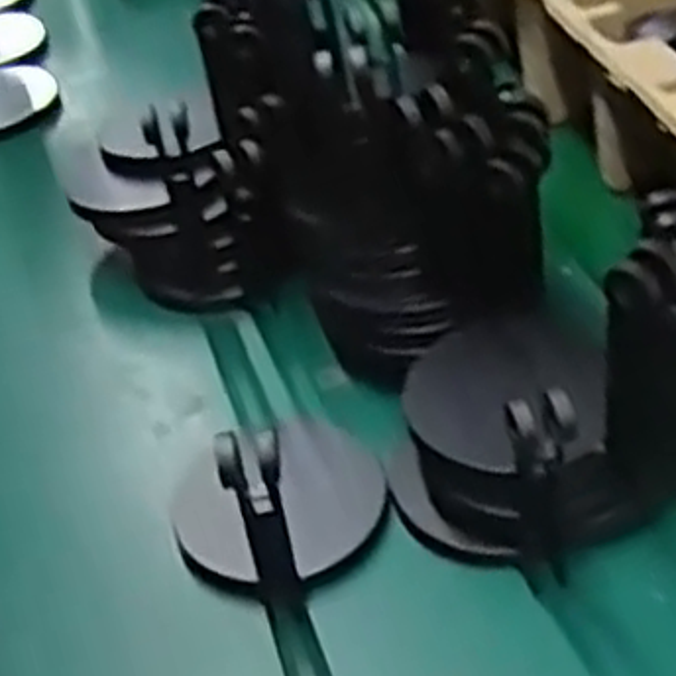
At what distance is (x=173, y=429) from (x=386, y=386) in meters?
0.111

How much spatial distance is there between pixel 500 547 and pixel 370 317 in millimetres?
143

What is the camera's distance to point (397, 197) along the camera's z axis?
623 millimetres

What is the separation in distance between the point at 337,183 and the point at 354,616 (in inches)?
8.19

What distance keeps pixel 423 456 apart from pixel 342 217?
0.141m

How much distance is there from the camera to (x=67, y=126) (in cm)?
93.8

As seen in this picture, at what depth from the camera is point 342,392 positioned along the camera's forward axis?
0.674 metres

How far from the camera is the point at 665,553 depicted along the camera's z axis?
56.0 cm

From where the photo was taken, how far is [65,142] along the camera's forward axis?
3.080 ft

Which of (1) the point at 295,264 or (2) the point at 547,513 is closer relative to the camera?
(2) the point at 547,513

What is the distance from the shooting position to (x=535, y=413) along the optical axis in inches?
19.66

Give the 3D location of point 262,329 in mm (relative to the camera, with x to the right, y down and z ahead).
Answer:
(-43, -5, 726)

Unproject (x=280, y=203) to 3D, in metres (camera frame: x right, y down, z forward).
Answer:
(-0.030, -0.071, 0.672)

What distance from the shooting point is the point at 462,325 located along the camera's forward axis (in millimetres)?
632

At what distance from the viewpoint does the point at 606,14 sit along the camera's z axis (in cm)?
74.0

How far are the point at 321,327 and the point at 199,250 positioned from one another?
0.105 meters

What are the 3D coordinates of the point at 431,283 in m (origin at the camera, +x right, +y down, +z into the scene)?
(0.047, -0.027, 0.640)

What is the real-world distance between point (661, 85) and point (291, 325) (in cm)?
23.5

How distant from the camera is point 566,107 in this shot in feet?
2.721
